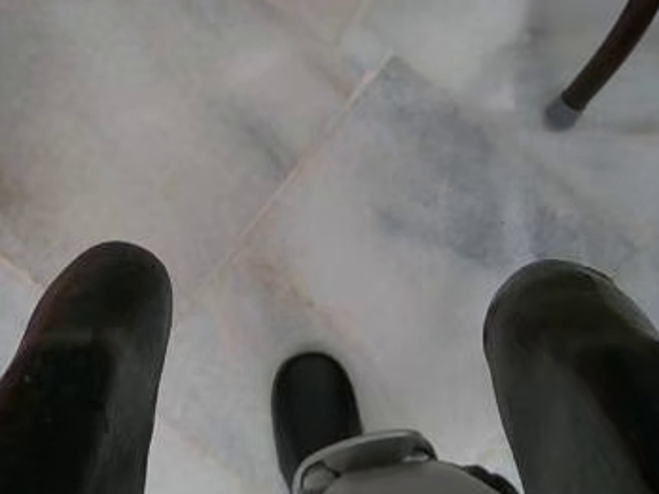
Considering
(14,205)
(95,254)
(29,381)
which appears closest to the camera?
(29,381)

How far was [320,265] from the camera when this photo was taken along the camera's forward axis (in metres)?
0.649

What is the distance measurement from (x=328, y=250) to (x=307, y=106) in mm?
124

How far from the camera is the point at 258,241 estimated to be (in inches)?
25.44

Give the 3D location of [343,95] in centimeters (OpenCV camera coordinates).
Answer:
(1.1, -12.8, 66.0)

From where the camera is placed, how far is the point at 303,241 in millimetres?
649

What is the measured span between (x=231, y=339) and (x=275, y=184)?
13.6cm

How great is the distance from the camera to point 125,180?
641mm

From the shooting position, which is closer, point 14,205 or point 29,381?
point 29,381

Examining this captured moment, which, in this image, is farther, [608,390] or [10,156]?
[10,156]

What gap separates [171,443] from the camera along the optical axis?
2.061 ft

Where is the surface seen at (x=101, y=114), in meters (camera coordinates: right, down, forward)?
(-0.194, -0.112, 0.643)

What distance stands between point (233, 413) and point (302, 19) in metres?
0.339

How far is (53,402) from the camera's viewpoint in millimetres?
65

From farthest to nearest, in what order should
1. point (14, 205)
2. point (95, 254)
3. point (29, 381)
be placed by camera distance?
point (14, 205) > point (95, 254) > point (29, 381)

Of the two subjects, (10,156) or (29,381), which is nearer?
(29,381)

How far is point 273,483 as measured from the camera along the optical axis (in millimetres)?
632

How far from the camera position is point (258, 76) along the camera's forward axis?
0.656 m

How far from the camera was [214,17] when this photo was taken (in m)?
0.656

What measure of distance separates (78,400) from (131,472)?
18mm

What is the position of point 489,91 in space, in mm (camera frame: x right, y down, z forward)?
(135, -132, 669)

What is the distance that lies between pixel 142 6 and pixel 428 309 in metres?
0.355

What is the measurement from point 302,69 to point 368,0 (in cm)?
8.2
